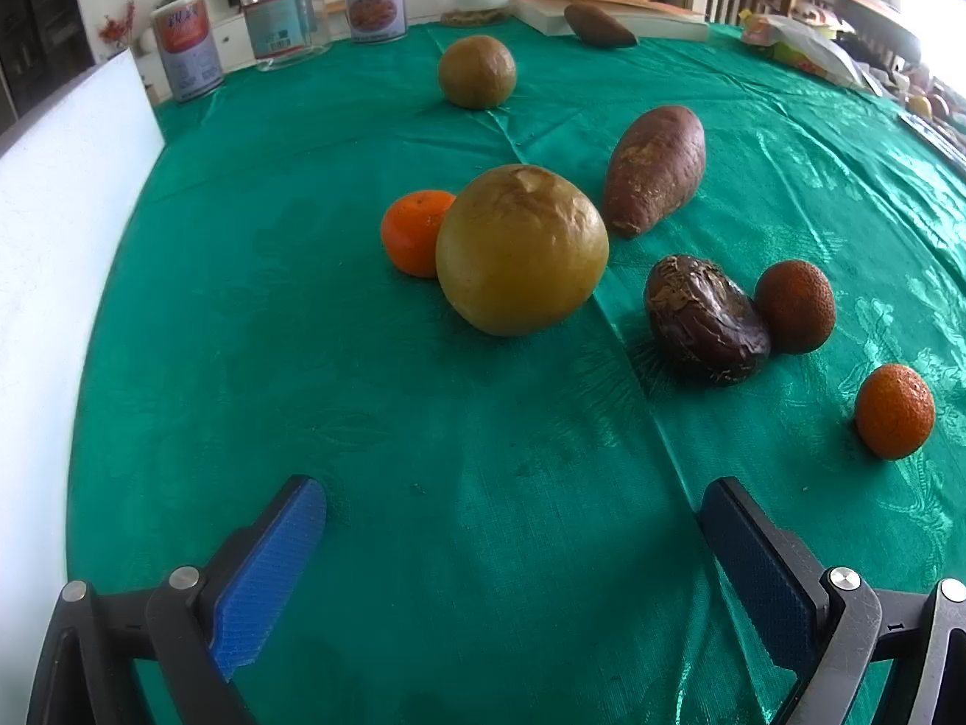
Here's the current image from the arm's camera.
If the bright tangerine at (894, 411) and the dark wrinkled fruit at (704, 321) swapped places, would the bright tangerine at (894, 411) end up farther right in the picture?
no

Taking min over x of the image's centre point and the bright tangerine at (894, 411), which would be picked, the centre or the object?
the centre

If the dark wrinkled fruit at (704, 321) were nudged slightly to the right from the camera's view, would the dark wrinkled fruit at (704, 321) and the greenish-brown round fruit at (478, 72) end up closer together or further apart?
further apart

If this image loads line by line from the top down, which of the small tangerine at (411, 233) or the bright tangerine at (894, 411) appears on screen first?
the small tangerine

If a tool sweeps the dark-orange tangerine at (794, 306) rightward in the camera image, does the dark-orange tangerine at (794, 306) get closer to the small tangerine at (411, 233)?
no

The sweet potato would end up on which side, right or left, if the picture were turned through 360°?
right

